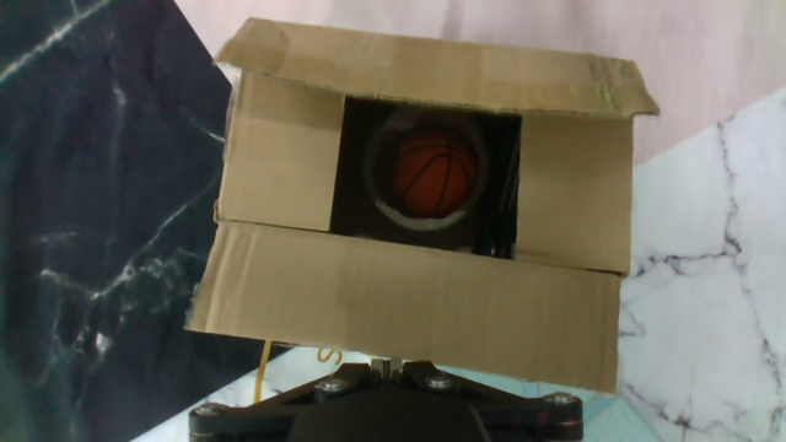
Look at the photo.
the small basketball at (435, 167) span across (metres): 0.057
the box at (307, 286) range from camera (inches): 10.6
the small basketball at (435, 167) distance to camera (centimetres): 36.6
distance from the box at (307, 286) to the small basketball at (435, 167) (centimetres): 13.6
